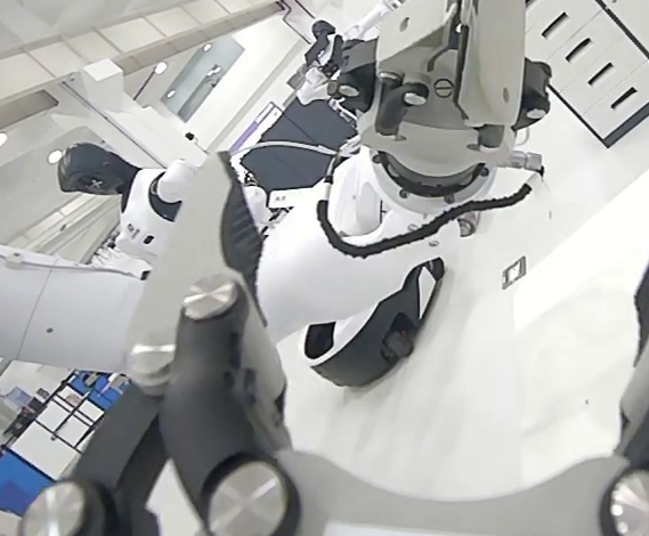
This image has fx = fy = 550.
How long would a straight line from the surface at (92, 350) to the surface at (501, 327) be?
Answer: 5.7 ft.
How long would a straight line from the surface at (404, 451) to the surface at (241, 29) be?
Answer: 15.2 ft.
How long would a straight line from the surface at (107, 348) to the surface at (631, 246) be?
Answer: 1.5 ft.
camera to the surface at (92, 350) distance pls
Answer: 1.7 ft.
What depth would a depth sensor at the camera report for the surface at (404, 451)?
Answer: 7.0 ft.
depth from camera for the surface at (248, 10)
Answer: 18.1 ft.
